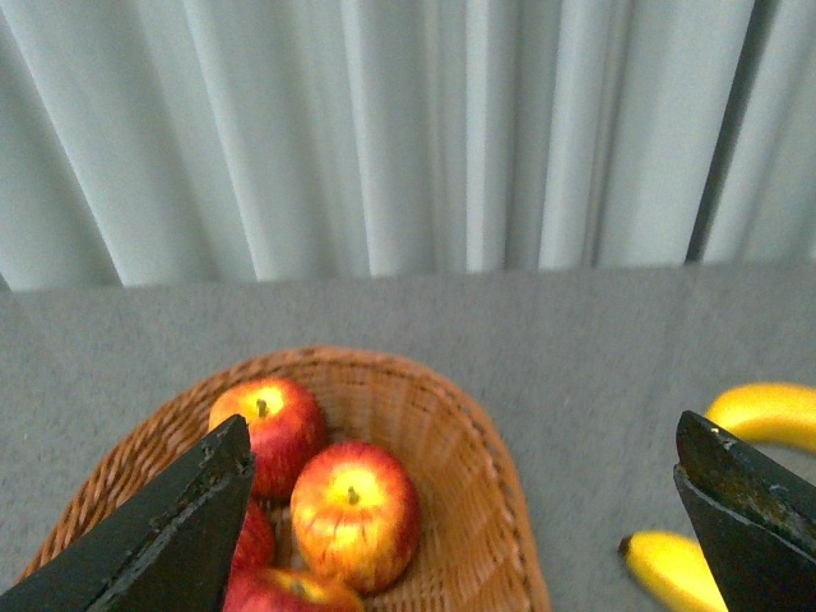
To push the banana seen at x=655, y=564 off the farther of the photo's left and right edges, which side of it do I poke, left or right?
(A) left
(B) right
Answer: B
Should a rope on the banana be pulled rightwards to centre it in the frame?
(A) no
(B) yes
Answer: A
